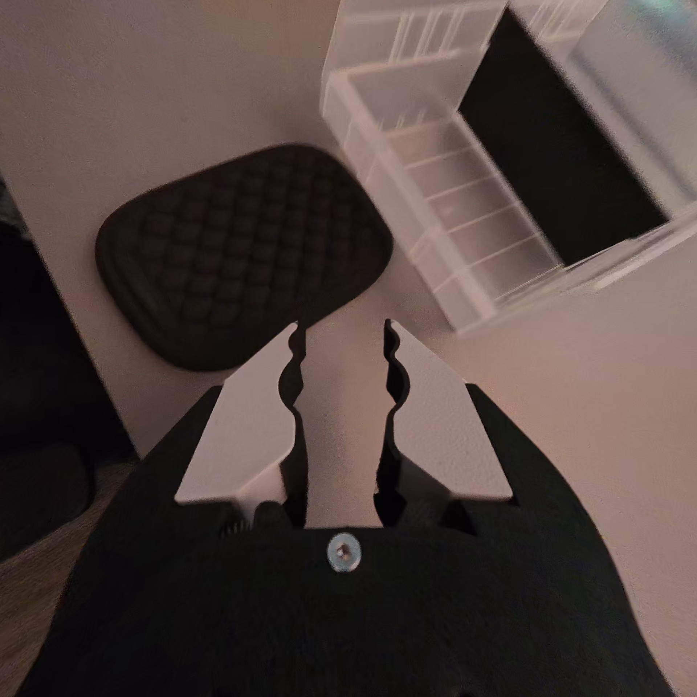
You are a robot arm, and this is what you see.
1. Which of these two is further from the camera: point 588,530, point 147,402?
Point 147,402 is the farther one.
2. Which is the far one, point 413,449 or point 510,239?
Point 510,239, by depth.
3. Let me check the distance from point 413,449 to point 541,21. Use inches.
Around 14.6 in, point to point.
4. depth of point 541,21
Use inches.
Close to 9.5 in.
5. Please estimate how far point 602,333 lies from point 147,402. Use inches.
Estimated: 13.9 in.
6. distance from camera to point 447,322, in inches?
Its depth is about 8.9 in.
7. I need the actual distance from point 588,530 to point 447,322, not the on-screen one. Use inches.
Straight line: 7.1 in.
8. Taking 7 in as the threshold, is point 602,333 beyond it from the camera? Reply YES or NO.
YES.
